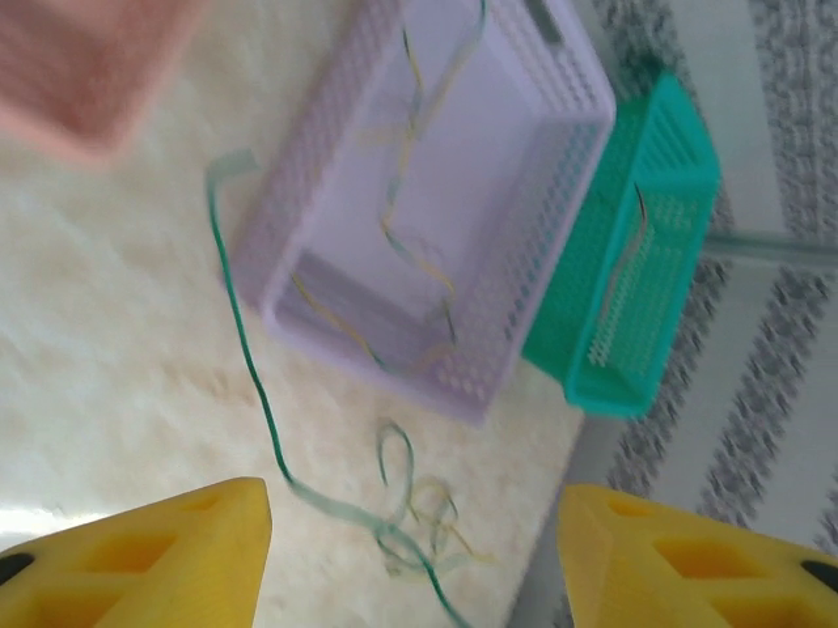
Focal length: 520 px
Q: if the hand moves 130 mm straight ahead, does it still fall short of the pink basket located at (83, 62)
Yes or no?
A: Yes.
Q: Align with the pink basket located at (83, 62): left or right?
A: Left.
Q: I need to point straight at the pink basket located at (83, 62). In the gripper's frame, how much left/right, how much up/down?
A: Left: 171 mm, up: 76 mm.
